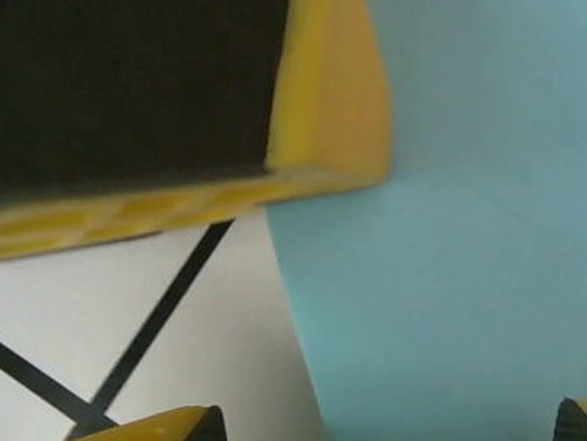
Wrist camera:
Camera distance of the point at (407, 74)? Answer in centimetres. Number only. 13.6
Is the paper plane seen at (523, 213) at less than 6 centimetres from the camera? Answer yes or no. no
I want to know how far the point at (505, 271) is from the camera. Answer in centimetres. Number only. 12.0
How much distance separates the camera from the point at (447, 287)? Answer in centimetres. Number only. 12.1
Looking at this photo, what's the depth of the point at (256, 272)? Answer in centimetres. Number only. 12.9
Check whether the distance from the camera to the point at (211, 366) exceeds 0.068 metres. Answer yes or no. yes
